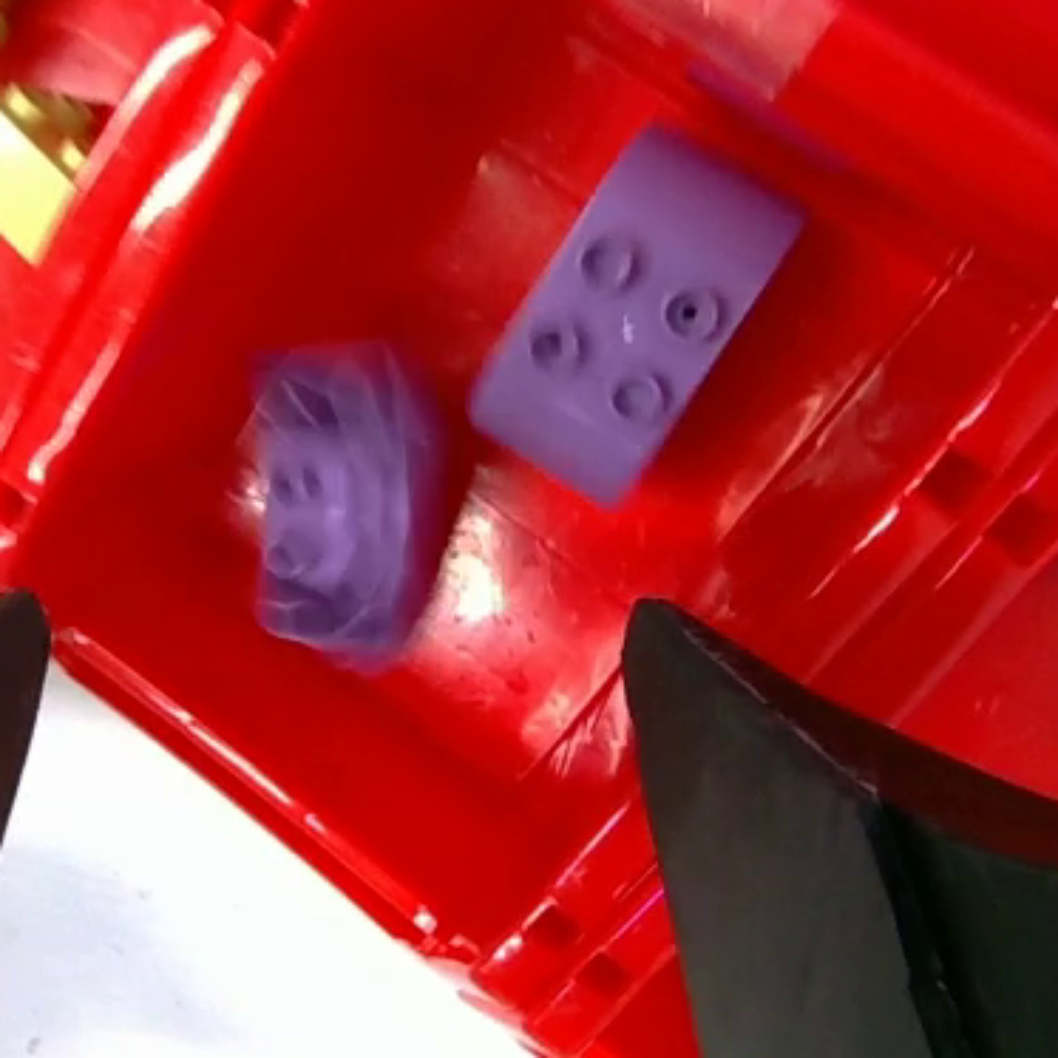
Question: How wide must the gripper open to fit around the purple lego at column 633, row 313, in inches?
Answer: 1.2 inches

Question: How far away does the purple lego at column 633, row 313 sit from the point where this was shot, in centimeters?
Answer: 18.3 centimeters

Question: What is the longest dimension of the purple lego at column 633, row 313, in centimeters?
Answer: 5.9 centimeters

